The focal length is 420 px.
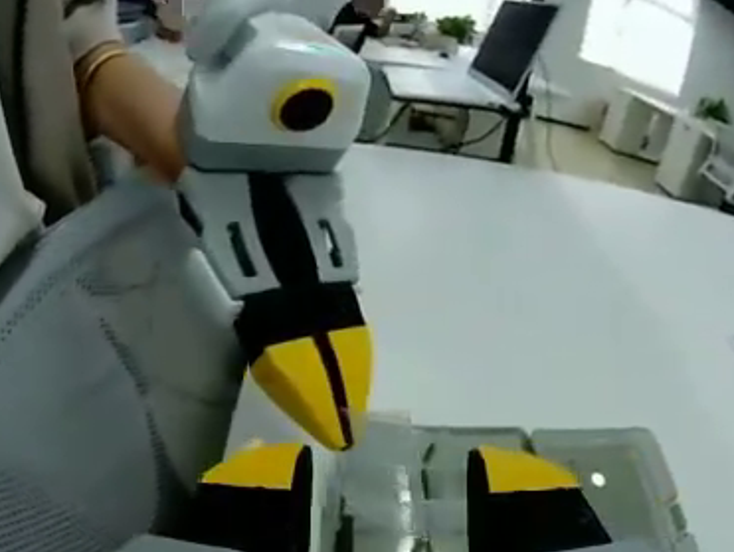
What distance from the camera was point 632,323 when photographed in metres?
0.412

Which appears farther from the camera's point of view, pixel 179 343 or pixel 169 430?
pixel 179 343

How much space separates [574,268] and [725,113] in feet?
13.515

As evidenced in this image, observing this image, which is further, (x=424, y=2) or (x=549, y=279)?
(x=424, y=2)

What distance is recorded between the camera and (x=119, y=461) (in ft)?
0.713

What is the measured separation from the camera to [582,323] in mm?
407

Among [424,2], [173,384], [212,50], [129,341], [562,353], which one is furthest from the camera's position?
[424,2]

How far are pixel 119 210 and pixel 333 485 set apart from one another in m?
0.225

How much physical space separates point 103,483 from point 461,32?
3.401 metres

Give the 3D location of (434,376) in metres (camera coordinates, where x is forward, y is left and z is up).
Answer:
(0.336, -0.055, -0.084)

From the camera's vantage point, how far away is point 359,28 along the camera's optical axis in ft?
7.459

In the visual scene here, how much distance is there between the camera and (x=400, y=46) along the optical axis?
9.078 feet

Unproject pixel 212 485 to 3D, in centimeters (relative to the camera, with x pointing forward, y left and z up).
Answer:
(8.1, 3.5, -4.7)

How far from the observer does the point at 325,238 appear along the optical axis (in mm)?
192

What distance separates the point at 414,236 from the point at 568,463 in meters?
0.338

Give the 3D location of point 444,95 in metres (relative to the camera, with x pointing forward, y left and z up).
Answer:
(0.787, -0.155, 0.367)

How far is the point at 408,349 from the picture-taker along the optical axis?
360 mm

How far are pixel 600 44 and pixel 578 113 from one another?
93.3 cm

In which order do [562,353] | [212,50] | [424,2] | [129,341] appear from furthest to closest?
1. [424,2]
2. [562,353]
3. [129,341]
4. [212,50]

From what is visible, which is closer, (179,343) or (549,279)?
(179,343)

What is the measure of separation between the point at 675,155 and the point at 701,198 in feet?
1.545

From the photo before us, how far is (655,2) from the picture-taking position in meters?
3.339

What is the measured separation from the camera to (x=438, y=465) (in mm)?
264
